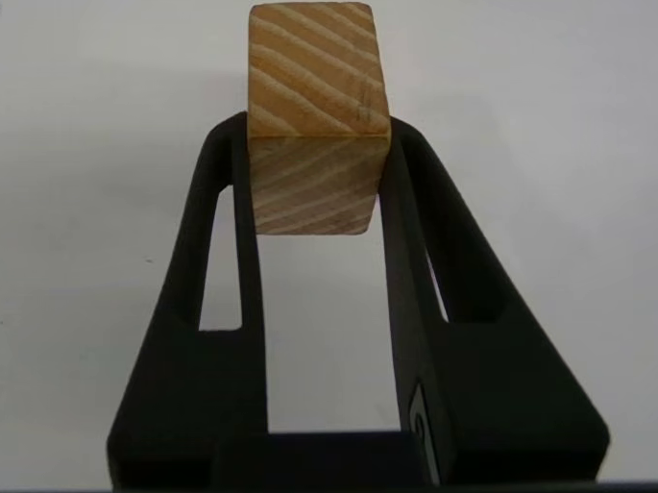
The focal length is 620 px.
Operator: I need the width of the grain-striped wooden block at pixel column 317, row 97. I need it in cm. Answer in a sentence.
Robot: The real-world width of the grain-striped wooden block at pixel column 317, row 97 is close to 2.7 cm.
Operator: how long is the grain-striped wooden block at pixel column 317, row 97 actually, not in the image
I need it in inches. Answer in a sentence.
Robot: The estimated length of the grain-striped wooden block at pixel column 317, row 97 is 2.0 in.
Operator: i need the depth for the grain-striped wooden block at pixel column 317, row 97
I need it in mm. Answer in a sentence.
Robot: The z-distance from the camera to the grain-striped wooden block at pixel column 317, row 97 is 119 mm.
